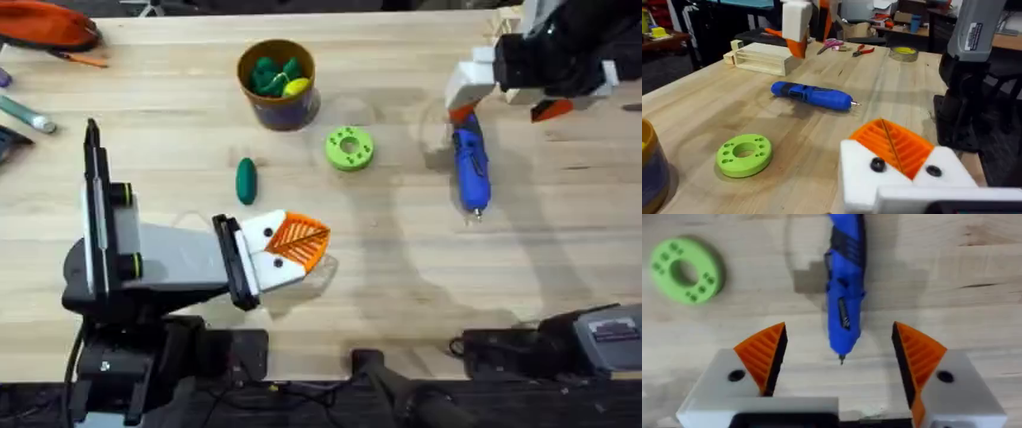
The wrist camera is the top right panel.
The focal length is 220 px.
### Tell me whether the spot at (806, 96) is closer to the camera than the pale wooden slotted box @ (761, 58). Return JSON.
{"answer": true}

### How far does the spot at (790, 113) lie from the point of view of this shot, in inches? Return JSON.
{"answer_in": 19.5}

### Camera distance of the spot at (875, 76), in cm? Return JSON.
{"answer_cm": 67.9}

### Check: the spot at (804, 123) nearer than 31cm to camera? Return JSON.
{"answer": false}

